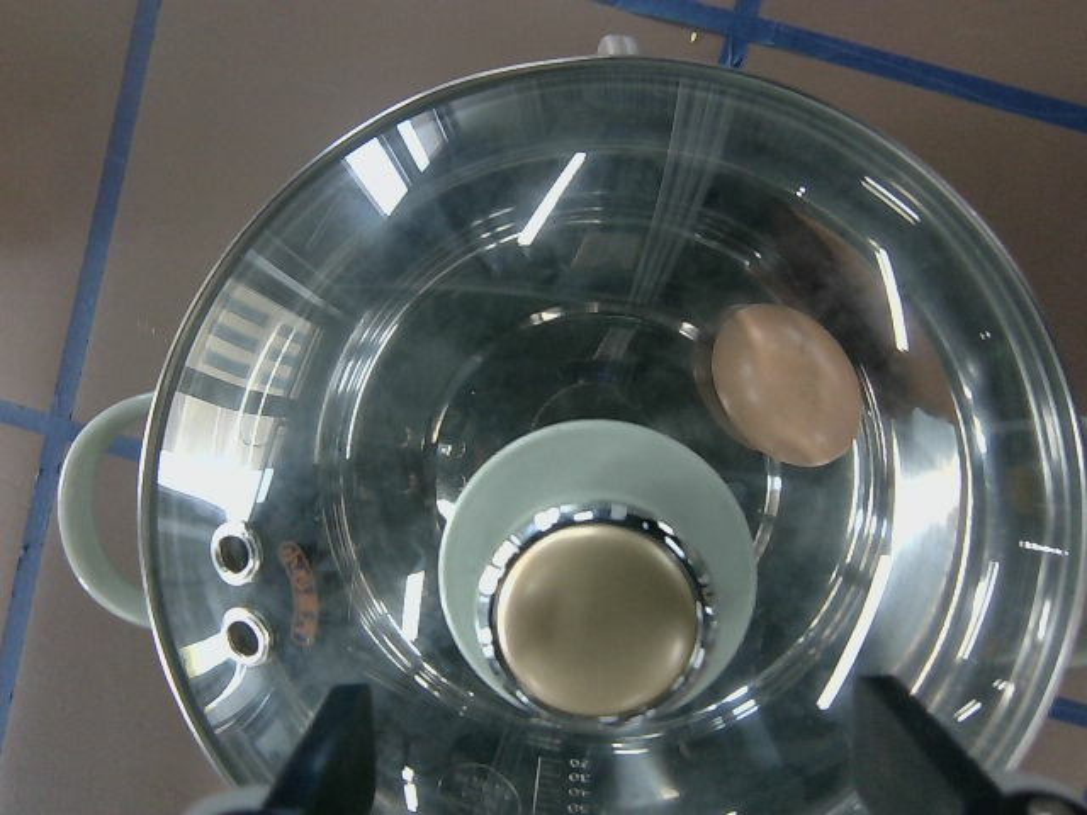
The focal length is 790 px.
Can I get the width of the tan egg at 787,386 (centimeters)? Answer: About 4.2 centimeters
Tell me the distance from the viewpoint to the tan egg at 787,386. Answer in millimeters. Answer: About 242 millimeters
